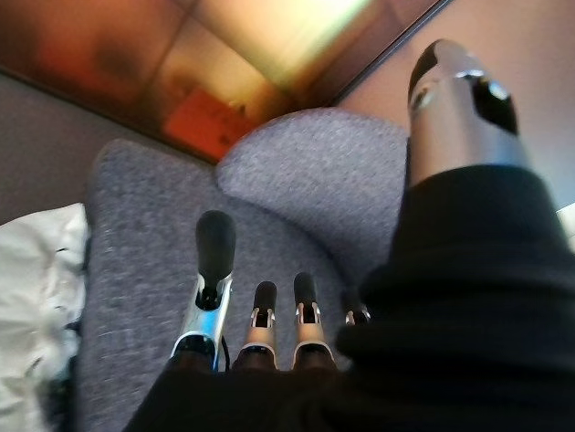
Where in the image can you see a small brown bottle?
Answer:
No small brown bottle in view.
Depth to the spot at pixel [189, 247], please. I need it in inches.
Answer:
Approx. 15.6in.
Check whether the camera can see a cushion.
Answer:
Yes.
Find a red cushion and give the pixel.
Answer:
Red cushion not found.
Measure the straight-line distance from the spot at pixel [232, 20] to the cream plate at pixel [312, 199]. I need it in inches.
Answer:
Cream plate not visible.
